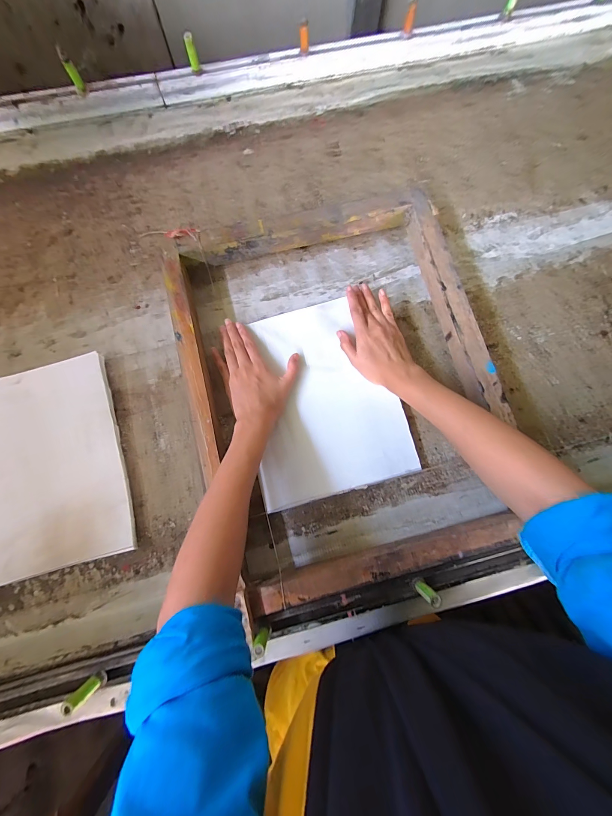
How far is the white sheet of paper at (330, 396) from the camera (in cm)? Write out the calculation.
Opposite edges: (293, 310), (347, 492)
Real span ≈ 26.8 cm
Apparent span = √((347 - 293)² + (492 - 310)²) = 190 px
Focal length ≈ 310 px
Depth = focal length · real span / apparent span = 310 · 26.8 / 190 = 43.7 cm
